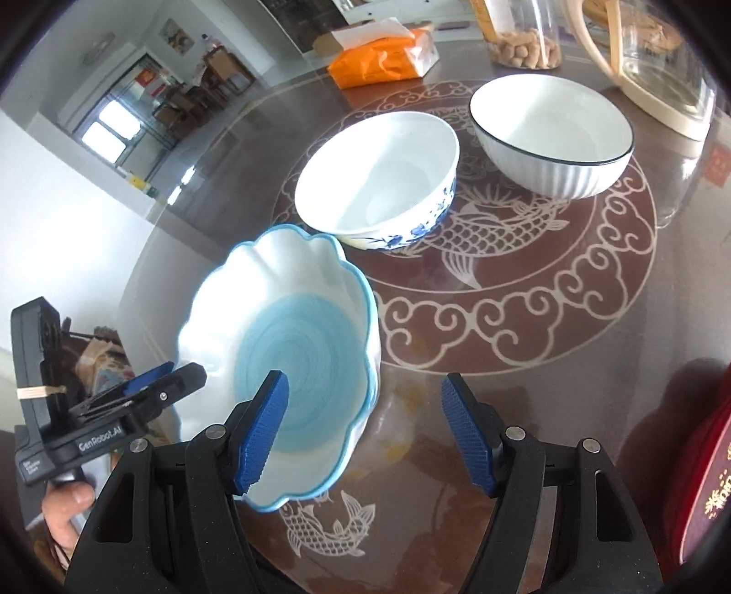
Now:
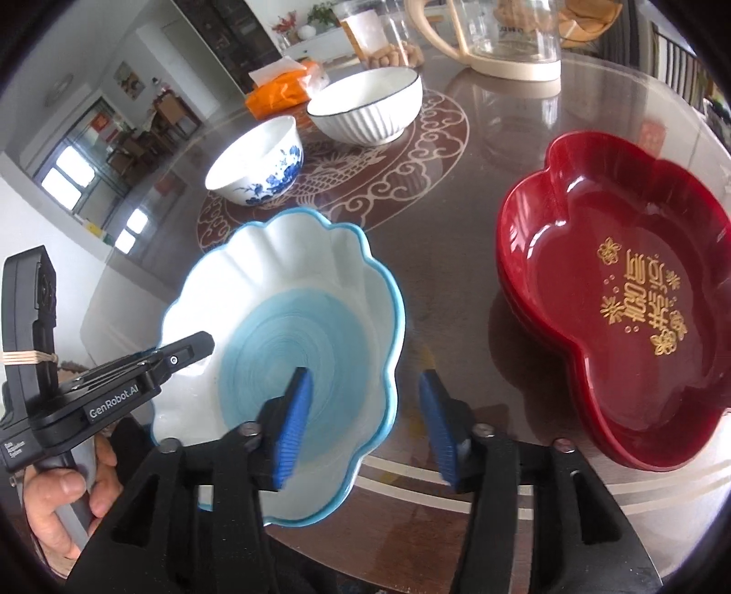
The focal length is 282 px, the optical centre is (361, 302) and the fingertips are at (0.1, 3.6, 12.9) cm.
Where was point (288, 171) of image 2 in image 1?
[439, 216]
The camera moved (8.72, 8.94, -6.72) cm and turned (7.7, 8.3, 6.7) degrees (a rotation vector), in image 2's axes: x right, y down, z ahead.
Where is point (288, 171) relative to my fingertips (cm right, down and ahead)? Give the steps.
In image 1: (439, 216)
Lens distortion: too large to triangulate
Depth by eye ≈ 23.8 cm
Right of the camera ≈ -6.9 cm
Down from the camera ≈ -12.2 cm
From the fingertips = (right, down, depth) - fingertips = (-6.9, -12.2, 23.8) - (0.1, 3.6, 12.9) = (-7.0, -15.8, 10.9) cm
Would the fingertips close on that exact spot? no
